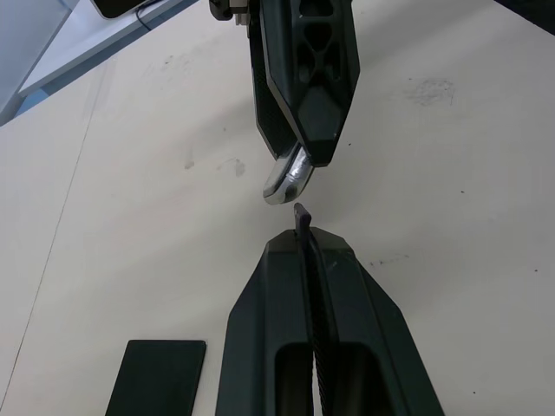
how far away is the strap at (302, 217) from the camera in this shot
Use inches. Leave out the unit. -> 4
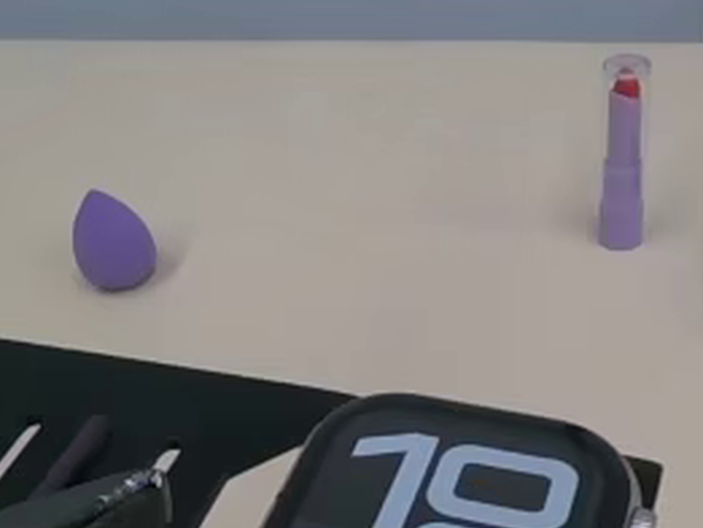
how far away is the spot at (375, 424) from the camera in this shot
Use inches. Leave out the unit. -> 5
